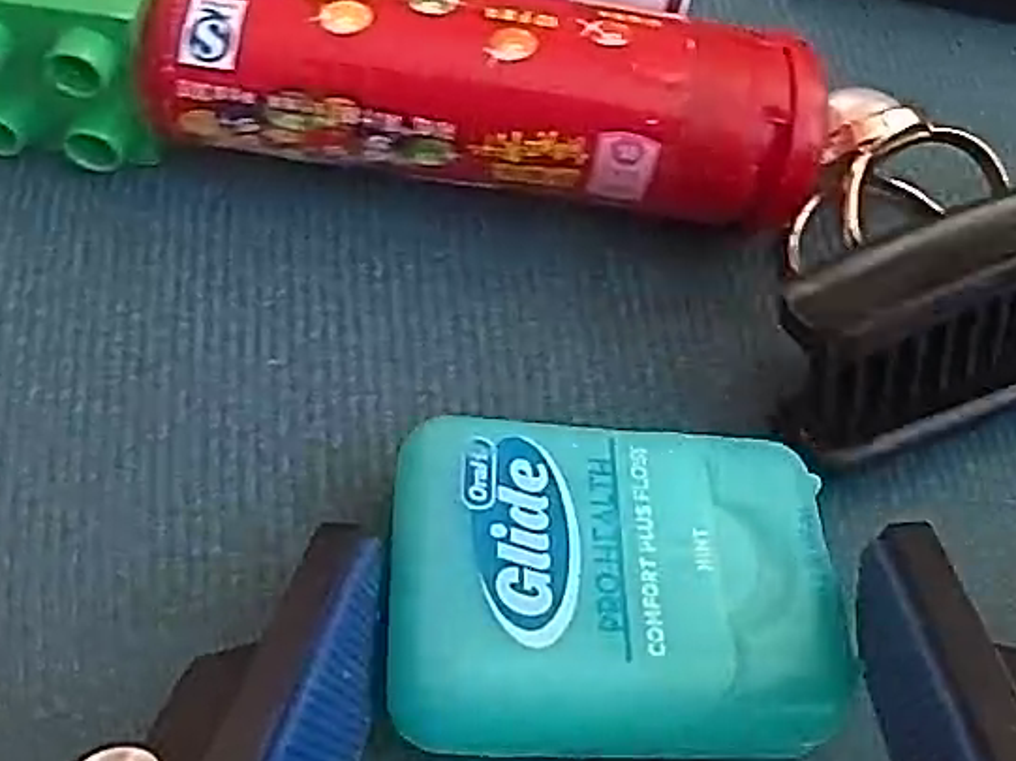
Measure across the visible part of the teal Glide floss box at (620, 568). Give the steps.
Physical size ≈ 3.6 cm
Endpoints: (616, 759), (624, 430)
Size in the image = √((624 − 616)² + (759 − 430)²) = 329 px
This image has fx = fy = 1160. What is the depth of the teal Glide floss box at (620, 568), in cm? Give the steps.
Depth = focal length × physical size ÷ size in the image = 1160 × 3.6 ÷ 329 = 12.7 cm
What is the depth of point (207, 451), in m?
0.14
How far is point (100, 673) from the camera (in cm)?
11.8
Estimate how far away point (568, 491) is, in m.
0.12
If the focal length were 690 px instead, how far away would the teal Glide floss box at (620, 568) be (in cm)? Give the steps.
Depth = focal length × physical size ÷ size in the image = 690 × 3.6 ÷ 329 = 7.6 cm
